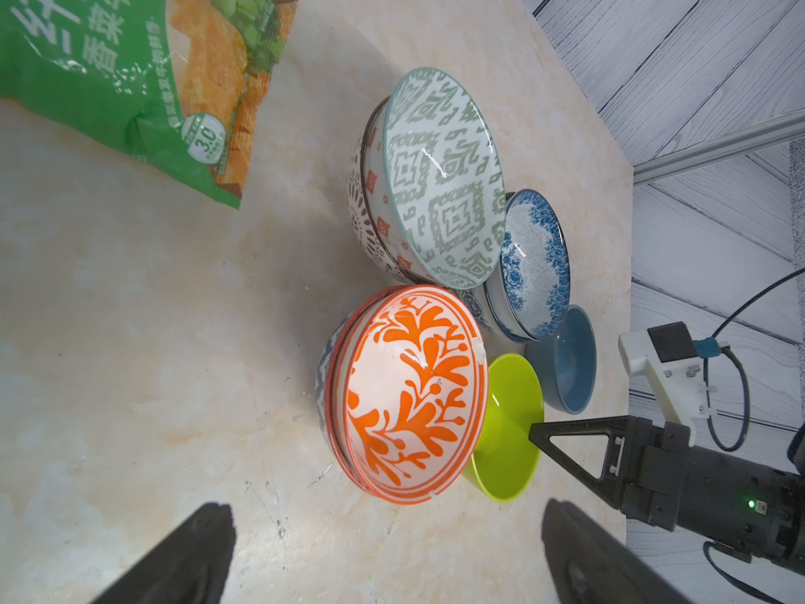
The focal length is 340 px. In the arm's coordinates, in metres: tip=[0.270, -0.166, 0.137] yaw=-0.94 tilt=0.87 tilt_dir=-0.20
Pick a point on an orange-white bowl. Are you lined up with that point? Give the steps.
Orange-white bowl: at (410, 391)
Spot straight below the gripper: (229, 426)
Gap right in the image ~ 0.107 m
Gap up in the image ~ 0.012 m
Image right, in the arm's axes = (cos(yaw), sin(yaw)) = (cos(-0.94), sin(-0.94)) = (0.590, -0.808)
Image up, in the arm's axes = (-sin(yaw), cos(yaw)) = (0.808, 0.590)
Move = gap right * image right + gap up * image up = 0.107 * (0.590, -0.808) + 0.012 * (0.808, 0.590) = (0.073, -0.079) m
Target = tip + move = (0.270, -0.166) + (0.073, -0.079) = (0.343, -0.245) m
Length of the move = sqrt(0.073**2 + (-0.079)**2) = 0.108 m
Lined up (within 0.02 m)? 0.108 >= 0.02, so no
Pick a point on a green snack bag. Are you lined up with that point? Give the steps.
Green snack bag: at (118, 78)
Spot straight below the gripper: (229, 426)
Gap right in the image ~ -0.058 m
Gap up in the image ~ 0.143 m
Image right, in the arm's axes = (cos(yaw), sin(yaw)) = (cos(-0.94), sin(-0.94)) = (0.590, -0.808)
Image up, in the arm's axes = (-sin(yaw), cos(yaw)) = (0.808, 0.590)
Move = gap right * image right + gap up * image up = -0.058 * (0.590, -0.808) + 0.143 * (0.808, 0.590) = (0.081, 0.131) m
Target = tip + move = (0.270, -0.166) + (0.081, 0.131) = (0.351, -0.035) m
Length of the move = sqrt(0.081**2 + 0.131**2) = 0.154 m
Lined up (within 0.02 m)? 0.154 >= 0.02, so no
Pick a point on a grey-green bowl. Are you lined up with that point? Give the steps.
Grey-green bowl: at (444, 177)
Spot straight below the gripper: (229, 426)
Gap right in the image ~ 0.134 m
Gap up in the image ~ 0.158 m
Image right, in the arm's axes = (cos(yaw), sin(yaw)) = (cos(-0.94), sin(-0.94)) = (0.590, -0.808)
Image up, in the arm's axes = (-sin(yaw), cos(yaw)) = (0.808, 0.590)
Move = gap right * image right + gap up * image up = 0.134 * (0.590, -0.808) + 0.158 * (0.808, 0.590) = (0.207, -0.015) m
Target = tip + move = (0.270, -0.166) + (0.207, -0.015) = (0.477, -0.181) m
Length of the move = sqrt(0.207**2 + (-0.015)**2) = 0.208 m
Lined up (within 0.02 m)? 0.208 >= 0.02, so no
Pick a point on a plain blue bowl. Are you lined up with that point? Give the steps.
Plain blue bowl: at (567, 360)
Spot straight below the gripper: (229, 426)
Gap right in the image ~ 0.387 m
Gap up in the image ~ 0.023 m
Image right, in the arm's axes = (cos(yaw), sin(yaw)) = (cos(-0.94), sin(-0.94)) = (0.590, -0.808)
Image up, in the arm's axes = (-sin(yaw), cos(yaw)) = (0.808, 0.590)
Move = gap right * image right + gap up * image up = 0.387 * (0.590, -0.808) + 0.023 * (0.808, 0.590) = (0.247, -0.299) m
Target = tip + move = (0.270, -0.166) + (0.247, -0.299) = (0.517, -0.465) m
Length of the move = sqrt(0.247**2 + (-0.299)**2) = 0.388 m
Lined up (within 0.02 m)? 0.388 >= 0.02, so no
